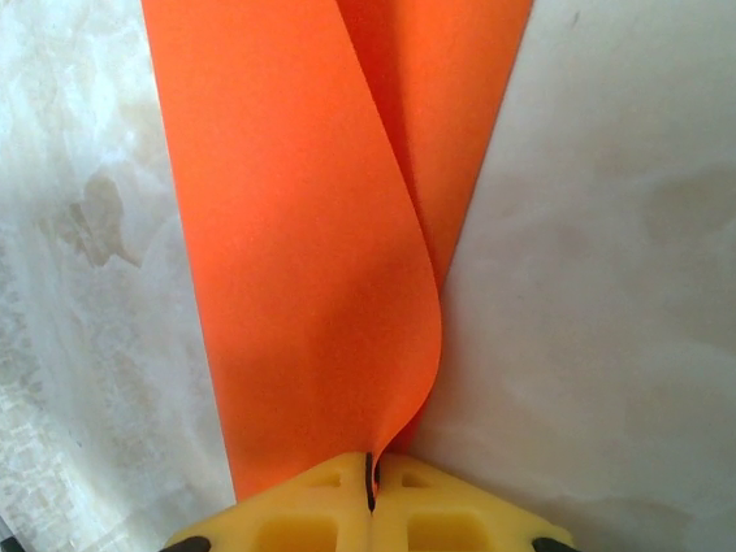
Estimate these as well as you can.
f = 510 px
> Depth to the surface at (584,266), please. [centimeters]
Around 6 cm
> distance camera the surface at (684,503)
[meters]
Around 0.06 m
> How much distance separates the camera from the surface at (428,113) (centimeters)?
Around 7 cm
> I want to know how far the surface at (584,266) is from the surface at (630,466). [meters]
Around 0.03 m
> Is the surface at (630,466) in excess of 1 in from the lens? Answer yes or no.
Yes
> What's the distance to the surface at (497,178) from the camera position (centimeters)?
Around 7 cm
